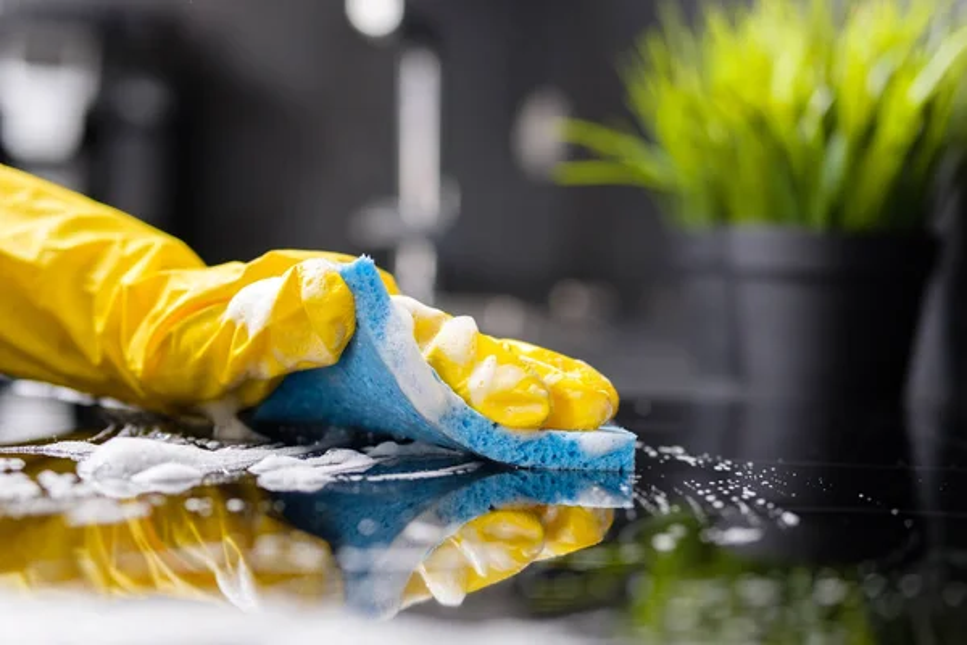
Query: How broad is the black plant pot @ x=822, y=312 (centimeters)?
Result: 10.8 cm.
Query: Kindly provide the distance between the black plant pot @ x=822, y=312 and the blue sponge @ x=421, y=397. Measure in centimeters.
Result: 32.4 cm.
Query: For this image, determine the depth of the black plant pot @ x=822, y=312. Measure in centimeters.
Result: 83.2 cm.
